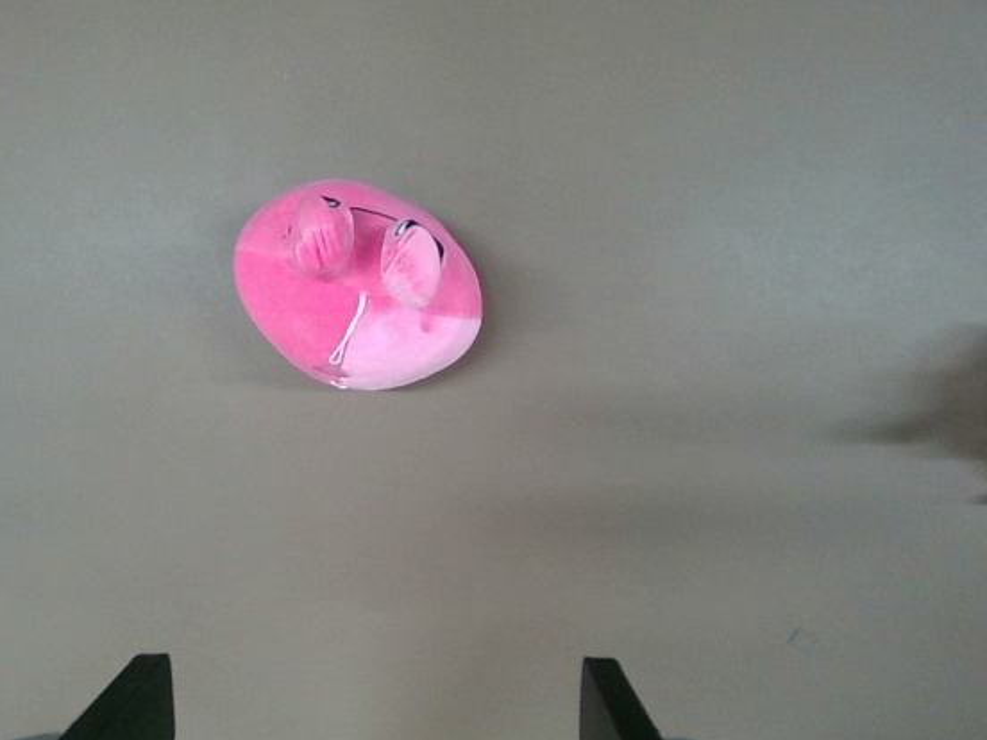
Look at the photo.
To point right at the pink toy, I need to shift 3.2 cm to the left and 13.6 cm up.
